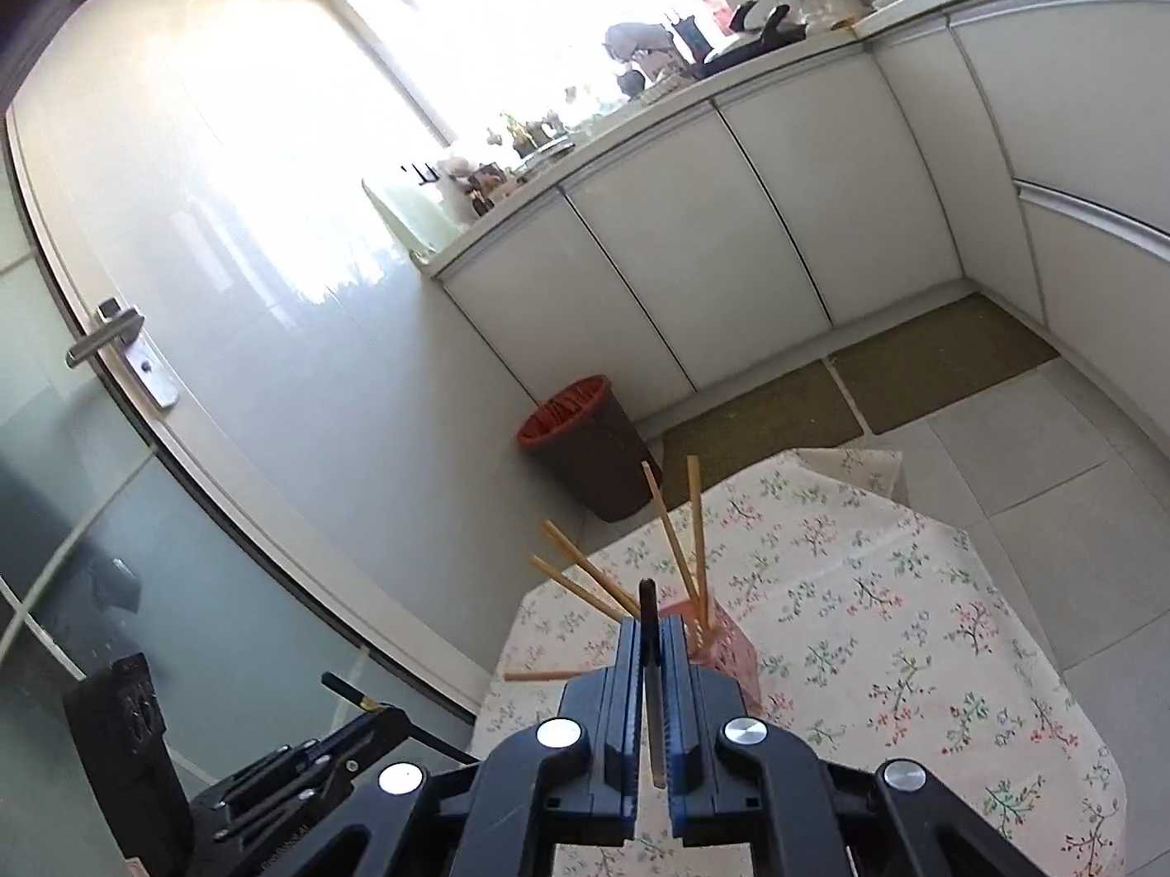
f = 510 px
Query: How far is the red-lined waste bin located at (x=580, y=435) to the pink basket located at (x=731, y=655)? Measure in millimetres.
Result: Roughly 767 millimetres in a straight line.
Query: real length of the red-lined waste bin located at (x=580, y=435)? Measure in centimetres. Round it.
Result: 36 centimetres, roughly.
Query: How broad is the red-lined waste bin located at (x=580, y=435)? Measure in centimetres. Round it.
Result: About 22 centimetres across.
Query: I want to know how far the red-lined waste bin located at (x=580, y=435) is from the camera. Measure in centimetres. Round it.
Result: Estimated at 110 centimetres.
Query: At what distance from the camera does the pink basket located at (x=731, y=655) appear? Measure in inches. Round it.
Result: The pink basket located at (x=731, y=655) sits about 17 inches away.
